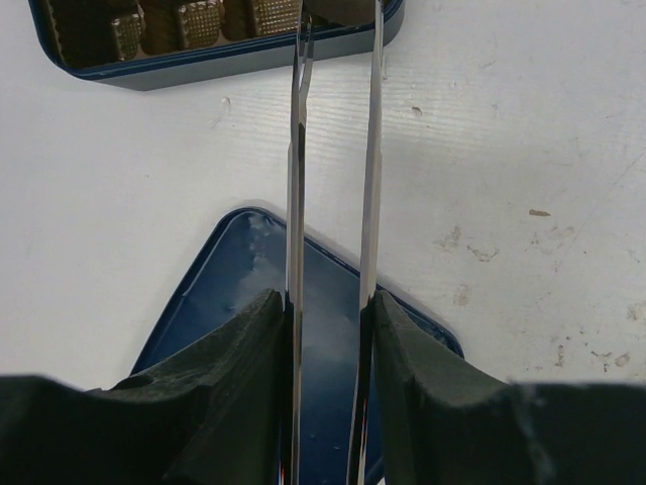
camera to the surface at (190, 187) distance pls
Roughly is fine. 11 inches
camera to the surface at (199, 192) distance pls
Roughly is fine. 11 inches
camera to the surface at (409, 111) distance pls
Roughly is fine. 10 inches
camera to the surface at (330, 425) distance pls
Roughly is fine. 12 inches
